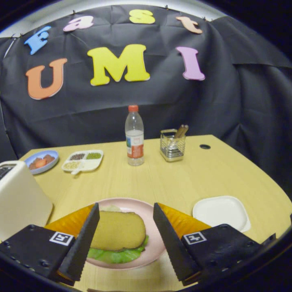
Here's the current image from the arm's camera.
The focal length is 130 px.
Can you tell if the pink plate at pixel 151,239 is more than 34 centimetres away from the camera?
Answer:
No.
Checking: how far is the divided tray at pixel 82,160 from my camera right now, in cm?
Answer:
47.5 centimetres.
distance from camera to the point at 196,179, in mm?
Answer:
385 millimetres.
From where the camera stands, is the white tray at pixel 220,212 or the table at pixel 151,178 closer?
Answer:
The white tray.
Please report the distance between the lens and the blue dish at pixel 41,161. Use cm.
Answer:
44.0 centimetres.
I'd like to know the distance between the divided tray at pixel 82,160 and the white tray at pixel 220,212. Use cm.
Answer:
51.3 centimetres.
